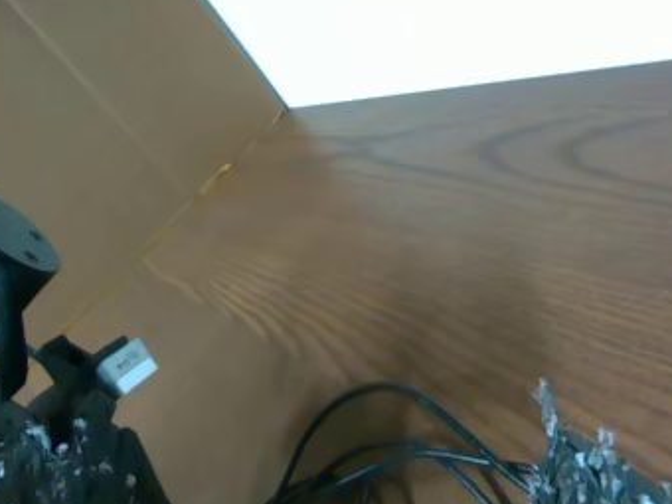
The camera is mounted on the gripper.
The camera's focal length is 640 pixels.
estimated 3D distance, the spot at pixel (406,269) to the spot at pixel (267,327): 143 mm
point-to-point distance the spot at pixel (48,82)–the spot at pixel (641,46): 717 mm
more distant of the spot at pixel (48,82) / the spot at pixel (406,269): the spot at pixel (48,82)
